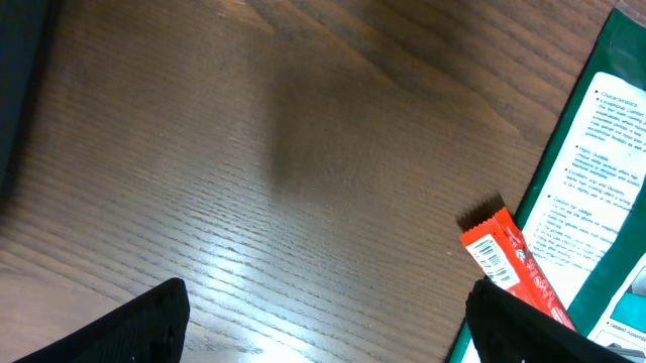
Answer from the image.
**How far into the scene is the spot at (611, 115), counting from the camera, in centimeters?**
I'd say 19.3cm.

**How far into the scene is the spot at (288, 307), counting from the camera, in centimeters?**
I'd say 20.3cm.

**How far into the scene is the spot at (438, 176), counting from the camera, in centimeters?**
I'd say 20.0cm.

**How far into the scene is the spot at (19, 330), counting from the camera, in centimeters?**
I'd say 19.6cm.

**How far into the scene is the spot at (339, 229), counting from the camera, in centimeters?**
I'd say 20.0cm.

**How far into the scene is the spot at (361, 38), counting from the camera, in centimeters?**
I'd say 18.8cm.

